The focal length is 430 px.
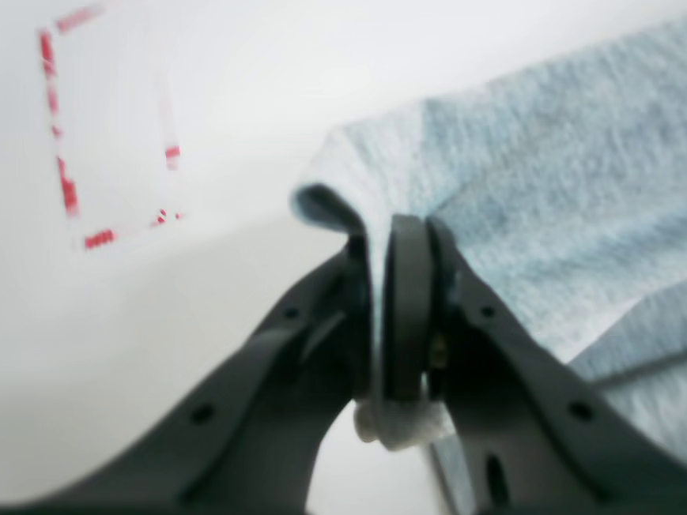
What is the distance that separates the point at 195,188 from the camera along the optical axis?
25.3cm

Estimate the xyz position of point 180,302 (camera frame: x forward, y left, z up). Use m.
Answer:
(0.244, 0.087, -0.024)

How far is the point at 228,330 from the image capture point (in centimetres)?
22.7

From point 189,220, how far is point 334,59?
0.117 meters

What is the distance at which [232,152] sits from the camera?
24.7cm

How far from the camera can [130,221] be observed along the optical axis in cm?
27.0

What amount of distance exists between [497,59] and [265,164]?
0.416ft

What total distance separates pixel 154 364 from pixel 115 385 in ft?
0.093

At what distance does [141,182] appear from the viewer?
10.69 inches

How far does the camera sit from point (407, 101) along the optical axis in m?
0.208

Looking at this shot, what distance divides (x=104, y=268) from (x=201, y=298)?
0.074m

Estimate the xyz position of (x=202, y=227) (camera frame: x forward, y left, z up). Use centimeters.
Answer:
(24.7, 7.5, 1.6)

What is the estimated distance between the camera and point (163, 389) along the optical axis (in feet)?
0.779

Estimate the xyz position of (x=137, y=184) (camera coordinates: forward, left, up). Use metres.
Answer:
(0.273, 0.120, 0.043)

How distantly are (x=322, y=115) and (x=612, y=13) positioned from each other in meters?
0.141

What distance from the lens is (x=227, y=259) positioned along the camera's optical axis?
0.236 metres

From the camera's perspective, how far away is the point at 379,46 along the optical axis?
0.719 feet
